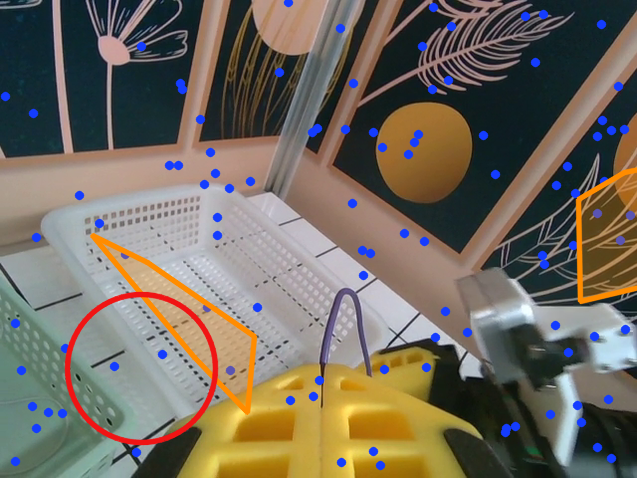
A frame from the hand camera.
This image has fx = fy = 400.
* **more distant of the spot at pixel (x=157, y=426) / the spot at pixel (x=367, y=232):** The spot at pixel (x=367, y=232)
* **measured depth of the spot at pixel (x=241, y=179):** 813 mm
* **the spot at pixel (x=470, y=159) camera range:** 650 mm
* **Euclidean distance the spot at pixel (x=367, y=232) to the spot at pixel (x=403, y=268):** 101 mm
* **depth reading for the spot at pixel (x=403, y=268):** 772 mm
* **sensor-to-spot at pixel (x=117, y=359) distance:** 432 mm
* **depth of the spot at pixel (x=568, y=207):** 583 mm
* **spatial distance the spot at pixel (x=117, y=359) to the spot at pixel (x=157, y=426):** 91 mm
